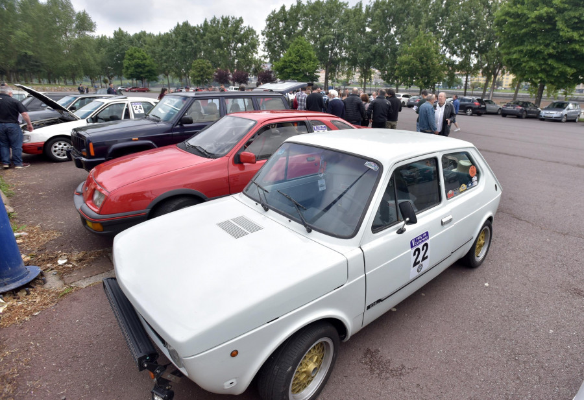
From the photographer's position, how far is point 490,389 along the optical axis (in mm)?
2430

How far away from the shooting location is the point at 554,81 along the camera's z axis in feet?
88.0

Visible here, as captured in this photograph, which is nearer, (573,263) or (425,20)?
(573,263)

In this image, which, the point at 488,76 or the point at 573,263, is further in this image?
the point at 488,76

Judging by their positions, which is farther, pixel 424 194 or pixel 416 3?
pixel 416 3

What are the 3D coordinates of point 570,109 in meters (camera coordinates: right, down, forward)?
(21.37, -6.93, 24.88)

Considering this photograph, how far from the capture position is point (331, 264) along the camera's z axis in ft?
6.95

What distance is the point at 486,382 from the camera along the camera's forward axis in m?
2.50

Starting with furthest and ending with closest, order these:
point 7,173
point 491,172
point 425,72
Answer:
point 425,72
point 7,173
point 491,172

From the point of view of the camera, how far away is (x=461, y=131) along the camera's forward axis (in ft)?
52.3

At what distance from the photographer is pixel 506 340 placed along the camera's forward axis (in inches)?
115

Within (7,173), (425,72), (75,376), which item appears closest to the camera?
(75,376)

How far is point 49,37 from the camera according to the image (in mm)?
49031

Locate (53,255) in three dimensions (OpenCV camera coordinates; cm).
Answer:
(-305, 71, 414)

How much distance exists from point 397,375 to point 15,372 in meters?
2.94

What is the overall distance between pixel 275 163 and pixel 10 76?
59.4 metres

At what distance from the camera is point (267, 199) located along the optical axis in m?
2.94

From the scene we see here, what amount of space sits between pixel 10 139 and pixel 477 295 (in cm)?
1015

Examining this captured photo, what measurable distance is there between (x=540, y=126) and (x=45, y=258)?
25681 mm

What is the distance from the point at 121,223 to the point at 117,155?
2.54 metres

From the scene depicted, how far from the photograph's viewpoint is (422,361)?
269cm

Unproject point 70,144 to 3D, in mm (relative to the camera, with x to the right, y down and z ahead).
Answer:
(-6131, -1526, 8953)

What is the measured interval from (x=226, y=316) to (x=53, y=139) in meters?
9.51
